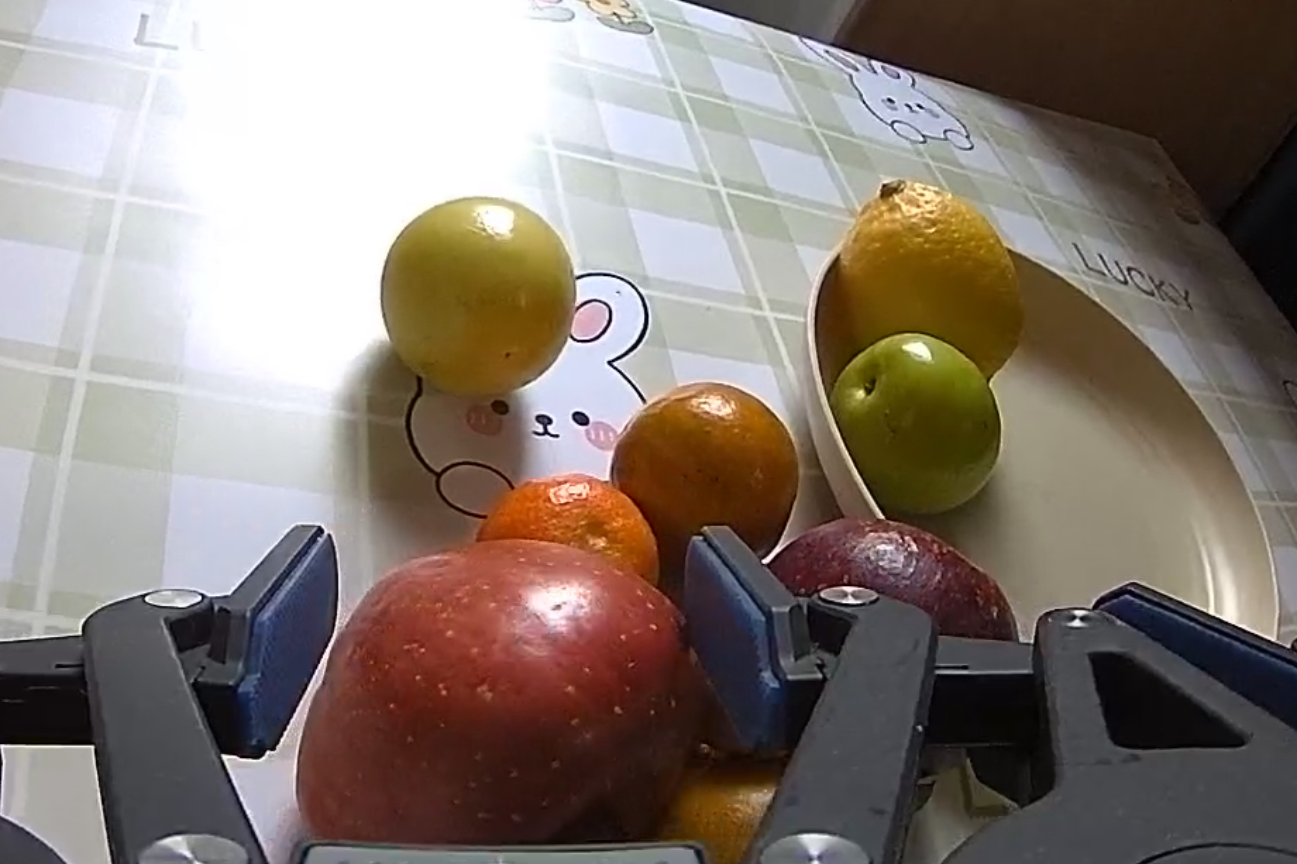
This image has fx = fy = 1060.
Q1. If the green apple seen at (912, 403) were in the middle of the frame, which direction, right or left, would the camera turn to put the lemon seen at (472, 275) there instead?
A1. left

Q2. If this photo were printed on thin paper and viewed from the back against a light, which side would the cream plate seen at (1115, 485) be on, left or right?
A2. left

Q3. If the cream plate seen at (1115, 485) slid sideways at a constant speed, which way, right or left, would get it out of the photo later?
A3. left

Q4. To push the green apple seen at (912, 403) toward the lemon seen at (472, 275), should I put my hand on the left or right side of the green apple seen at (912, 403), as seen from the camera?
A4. right

